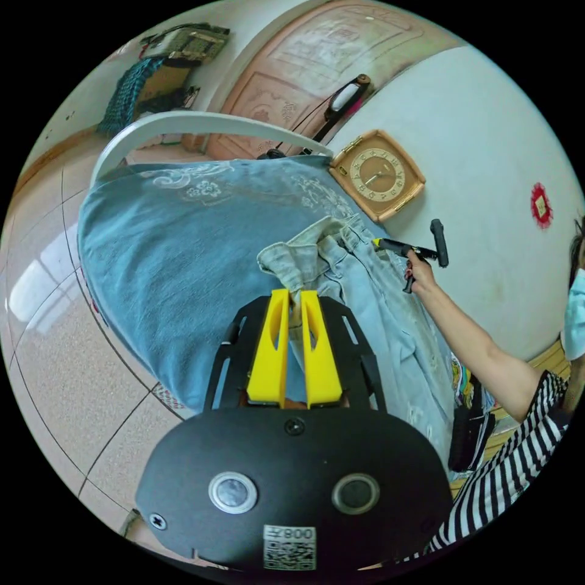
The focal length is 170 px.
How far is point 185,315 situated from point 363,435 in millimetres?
190

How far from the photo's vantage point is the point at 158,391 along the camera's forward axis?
0.546 metres

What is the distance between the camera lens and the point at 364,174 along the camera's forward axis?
757 mm

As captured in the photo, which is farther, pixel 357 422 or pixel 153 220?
pixel 153 220

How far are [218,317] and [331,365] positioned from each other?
15.7 cm

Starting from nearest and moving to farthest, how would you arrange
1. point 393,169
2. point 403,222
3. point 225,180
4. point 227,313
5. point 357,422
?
point 357,422 → point 227,313 → point 225,180 → point 393,169 → point 403,222

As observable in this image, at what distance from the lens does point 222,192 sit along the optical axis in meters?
0.273

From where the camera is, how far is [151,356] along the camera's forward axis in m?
0.139

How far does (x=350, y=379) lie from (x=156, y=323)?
0.618 feet

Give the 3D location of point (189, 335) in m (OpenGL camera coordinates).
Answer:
(-0.113, -0.040, -0.162)

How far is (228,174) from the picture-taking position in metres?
0.304

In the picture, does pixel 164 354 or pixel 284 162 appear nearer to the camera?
pixel 164 354

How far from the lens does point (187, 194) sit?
22.4cm

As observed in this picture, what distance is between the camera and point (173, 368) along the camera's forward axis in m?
0.147

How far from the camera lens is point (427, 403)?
1.369 feet

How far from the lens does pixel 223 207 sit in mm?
260

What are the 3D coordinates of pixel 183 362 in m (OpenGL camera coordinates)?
(-0.119, -0.070, -0.153)

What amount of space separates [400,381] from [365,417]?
1.498 ft

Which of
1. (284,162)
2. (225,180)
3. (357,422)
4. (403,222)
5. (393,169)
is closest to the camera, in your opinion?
(357,422)

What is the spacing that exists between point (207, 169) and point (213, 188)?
7.4cm

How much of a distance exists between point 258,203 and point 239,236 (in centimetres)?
12.0

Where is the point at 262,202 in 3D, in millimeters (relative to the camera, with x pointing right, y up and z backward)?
(-69, 207, -332)

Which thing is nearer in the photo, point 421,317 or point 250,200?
point 250,200
